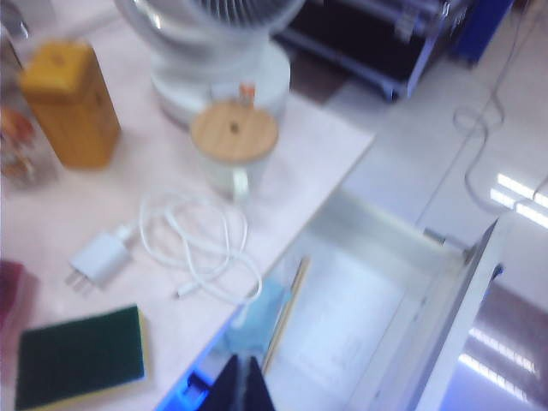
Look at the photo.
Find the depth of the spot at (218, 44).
The camera is 550 mm from the spot at (218, 44).
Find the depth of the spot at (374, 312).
The camera is 602 mm from the spot at (374, 312).
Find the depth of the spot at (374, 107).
The camera is 1813 mm from the spot at (374, 107).
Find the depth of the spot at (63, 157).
The camera is 488 mm from the spot at (63, 157).
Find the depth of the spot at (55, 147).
The camera is 474 mm from the spot at (55, 147).
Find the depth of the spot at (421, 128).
The camera is 1758 mm from the spot at (421, 128).
